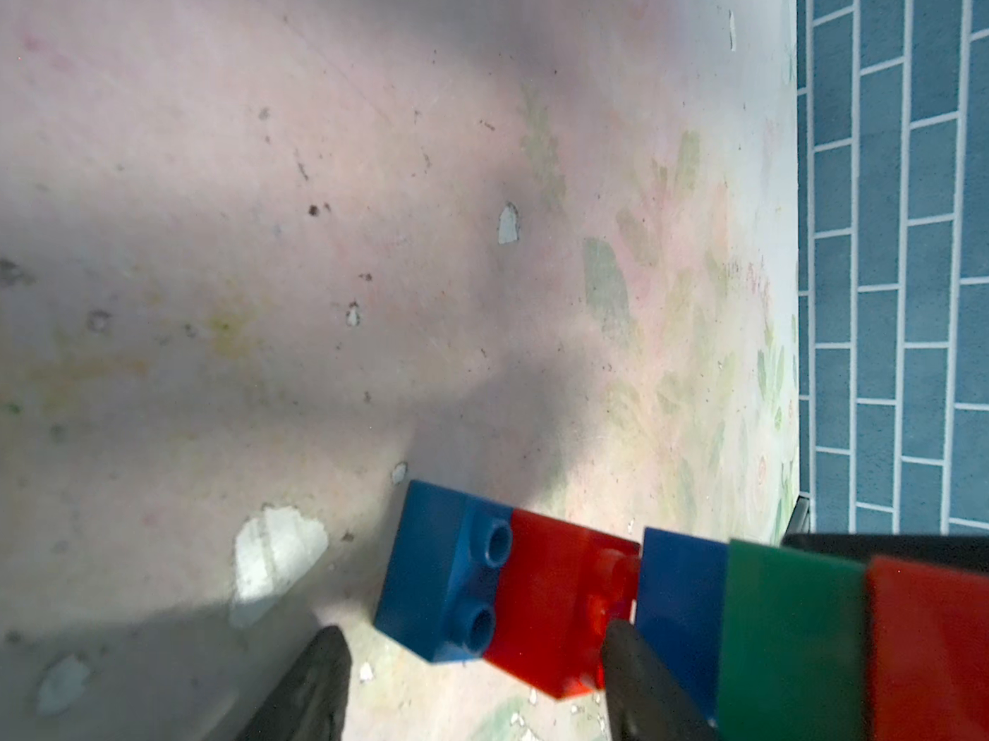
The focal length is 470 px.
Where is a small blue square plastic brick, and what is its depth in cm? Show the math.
Position in the image: (452, 543)
Edge pixels: (389, 562), (496, 589)
Size in the image = sqrt((496 - 389)^2 + (589 - 562)^2) = 110 px
Real size ≈ 2.2 cm
Depth = focal length * real size / size in the image = 470 * 2.2 / 110 = 9.4 cm
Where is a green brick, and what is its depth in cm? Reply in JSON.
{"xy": [795, 614], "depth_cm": 7.4}
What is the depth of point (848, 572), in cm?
7.3
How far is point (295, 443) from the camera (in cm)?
8.2
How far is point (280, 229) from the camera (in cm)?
7.9
